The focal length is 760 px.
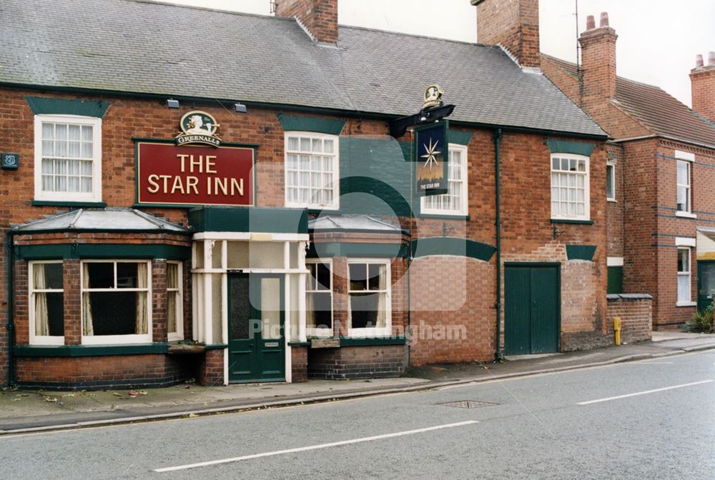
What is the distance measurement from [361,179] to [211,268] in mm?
4429

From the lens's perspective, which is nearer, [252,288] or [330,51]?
[252,288]

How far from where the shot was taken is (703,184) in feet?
91.2

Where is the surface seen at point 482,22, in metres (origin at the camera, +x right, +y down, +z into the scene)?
(4.13, -7.17, 24.92)

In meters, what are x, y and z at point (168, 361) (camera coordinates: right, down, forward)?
(-3.70, 2.37, 14.80)

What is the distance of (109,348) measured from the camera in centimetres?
1427

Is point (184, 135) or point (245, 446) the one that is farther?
point (184, 135)

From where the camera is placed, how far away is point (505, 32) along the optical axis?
78.5 feet

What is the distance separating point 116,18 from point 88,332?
7816 millimetres

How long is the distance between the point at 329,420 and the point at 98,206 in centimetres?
699

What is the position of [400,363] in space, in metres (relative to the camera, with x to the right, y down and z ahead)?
(0.94, 2.73, 16.64)

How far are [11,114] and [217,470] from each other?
9640 mm

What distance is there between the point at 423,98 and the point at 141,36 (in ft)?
22.6

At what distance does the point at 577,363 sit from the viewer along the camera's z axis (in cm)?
1822

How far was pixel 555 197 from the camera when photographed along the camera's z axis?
67.8 feet

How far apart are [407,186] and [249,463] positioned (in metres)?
10.8

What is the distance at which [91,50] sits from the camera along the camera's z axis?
16250 mm

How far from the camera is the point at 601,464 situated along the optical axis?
803 cm

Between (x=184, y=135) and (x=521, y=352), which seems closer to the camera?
(x=184, y=135)

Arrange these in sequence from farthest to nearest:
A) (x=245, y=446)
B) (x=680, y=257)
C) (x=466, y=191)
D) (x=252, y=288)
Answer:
(x=680, y=257), (x=466, y=191), (x=252, y=288), (x=245, y=446)

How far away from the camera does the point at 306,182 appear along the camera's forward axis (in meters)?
17.1

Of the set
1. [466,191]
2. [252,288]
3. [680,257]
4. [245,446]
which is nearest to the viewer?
[245,446]

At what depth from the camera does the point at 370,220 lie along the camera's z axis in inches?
682
